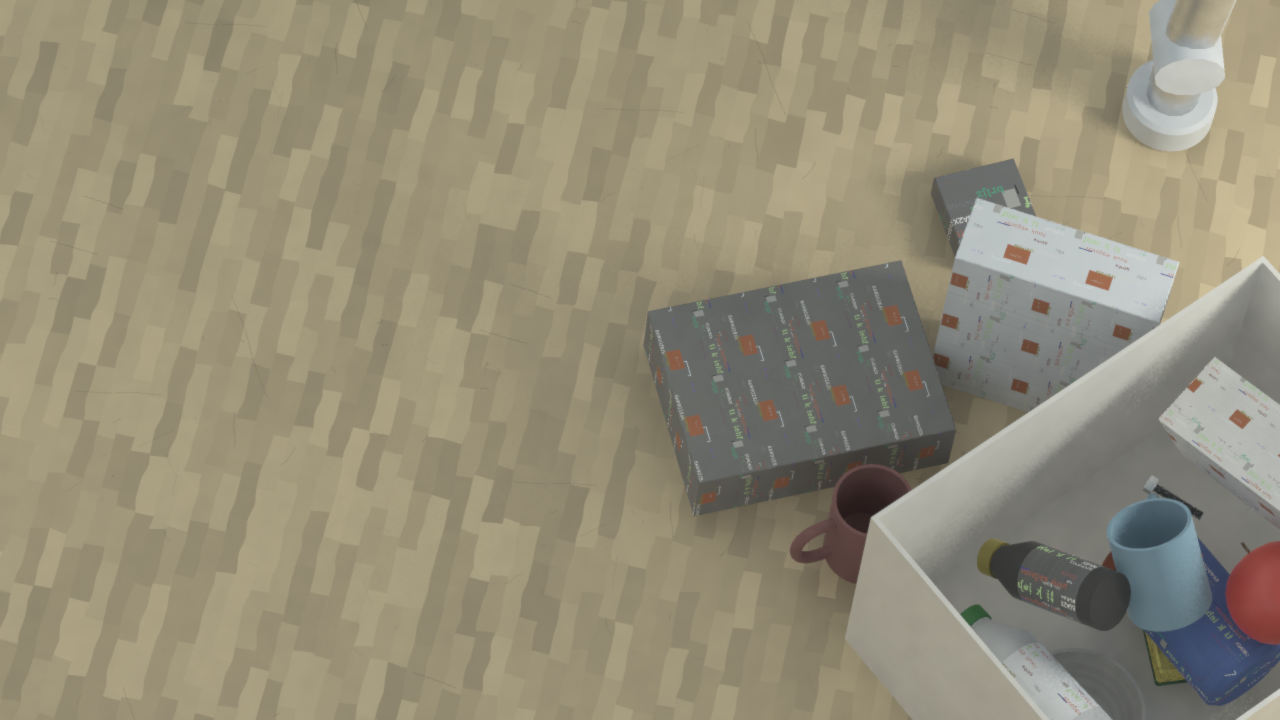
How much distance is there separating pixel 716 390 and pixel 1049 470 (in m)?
0.278

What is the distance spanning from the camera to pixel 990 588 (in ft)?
13.669

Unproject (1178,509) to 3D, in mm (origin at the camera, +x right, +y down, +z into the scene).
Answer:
(422, 117, 4010)

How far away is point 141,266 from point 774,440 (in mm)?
555

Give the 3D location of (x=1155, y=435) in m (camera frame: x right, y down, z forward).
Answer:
(0.427, 0.063, 4.242)

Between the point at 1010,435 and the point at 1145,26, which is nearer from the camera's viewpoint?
the point at 1010,435

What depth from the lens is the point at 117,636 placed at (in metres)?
4.105

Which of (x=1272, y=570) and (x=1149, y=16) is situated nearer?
(x=1272, y=570)

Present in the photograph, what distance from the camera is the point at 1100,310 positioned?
13.353 ft

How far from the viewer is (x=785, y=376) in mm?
4182

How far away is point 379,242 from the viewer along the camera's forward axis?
14.075 feet

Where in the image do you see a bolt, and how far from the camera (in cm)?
(1161, 491), 404.4 cm

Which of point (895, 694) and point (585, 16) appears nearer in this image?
point (895, 694)

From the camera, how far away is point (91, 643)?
4101mm

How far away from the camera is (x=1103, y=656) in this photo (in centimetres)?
411.3

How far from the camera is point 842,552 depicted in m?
4.130

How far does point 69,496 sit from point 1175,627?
0.901 meters

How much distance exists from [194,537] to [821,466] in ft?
1.680

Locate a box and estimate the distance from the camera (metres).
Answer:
[797,386], 4.178 metres
